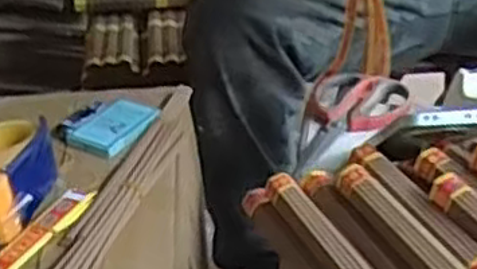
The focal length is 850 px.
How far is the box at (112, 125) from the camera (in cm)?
92.6
